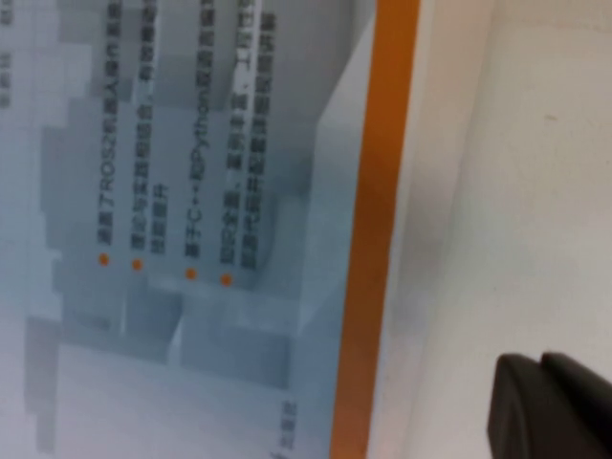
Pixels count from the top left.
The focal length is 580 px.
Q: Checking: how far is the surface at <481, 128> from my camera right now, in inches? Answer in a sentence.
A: From the viewpoint of this photo, the surface at <481, 128> is 6.9in away.
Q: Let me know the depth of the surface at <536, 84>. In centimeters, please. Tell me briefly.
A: The camera is separated from the surface at <536, 84> by 17.2cm.
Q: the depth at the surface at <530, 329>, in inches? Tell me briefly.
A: The depth of the surface at <530, 329> is 6.9in.
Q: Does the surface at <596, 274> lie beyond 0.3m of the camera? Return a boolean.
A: False
